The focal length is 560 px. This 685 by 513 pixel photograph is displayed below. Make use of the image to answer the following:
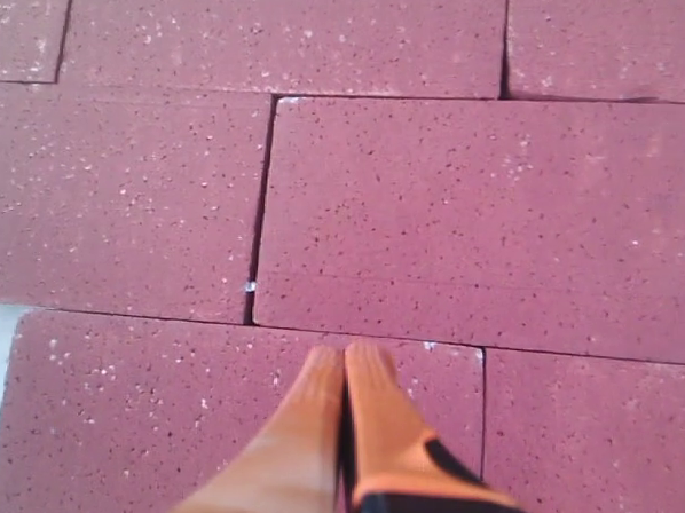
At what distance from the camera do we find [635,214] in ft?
0.844

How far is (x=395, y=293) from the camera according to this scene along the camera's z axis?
270mm

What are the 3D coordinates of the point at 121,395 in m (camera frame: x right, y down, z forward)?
(-0.109, 0.069, 0.286)

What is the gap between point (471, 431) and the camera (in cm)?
25.7

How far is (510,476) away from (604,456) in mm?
41

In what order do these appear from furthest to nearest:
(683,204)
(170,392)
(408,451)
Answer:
1. (170,392)
2. (683,204)
3. (408,451)

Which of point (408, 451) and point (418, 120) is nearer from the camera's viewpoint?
point (408, 451)

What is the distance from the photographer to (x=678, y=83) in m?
0.261

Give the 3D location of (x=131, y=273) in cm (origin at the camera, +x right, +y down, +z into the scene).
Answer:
(-10.8, 0.8, 29.2)

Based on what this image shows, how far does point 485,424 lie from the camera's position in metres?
0.257

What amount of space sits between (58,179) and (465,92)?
0.715 feet

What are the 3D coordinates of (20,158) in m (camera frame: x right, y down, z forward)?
(-0.175, -0.053, 0.311)

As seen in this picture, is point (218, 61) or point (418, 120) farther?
point (218, 61)

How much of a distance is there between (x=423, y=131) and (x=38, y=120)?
0.688ft

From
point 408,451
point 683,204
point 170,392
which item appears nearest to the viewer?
point 408,451

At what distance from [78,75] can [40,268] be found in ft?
0.355

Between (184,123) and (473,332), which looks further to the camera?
(184,123)

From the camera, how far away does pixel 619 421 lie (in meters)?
0.249

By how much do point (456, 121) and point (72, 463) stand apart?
0.253 m

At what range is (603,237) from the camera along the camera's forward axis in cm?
25.8

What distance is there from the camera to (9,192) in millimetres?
309

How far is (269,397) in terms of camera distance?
274mm

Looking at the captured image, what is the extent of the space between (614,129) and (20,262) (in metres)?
0.306
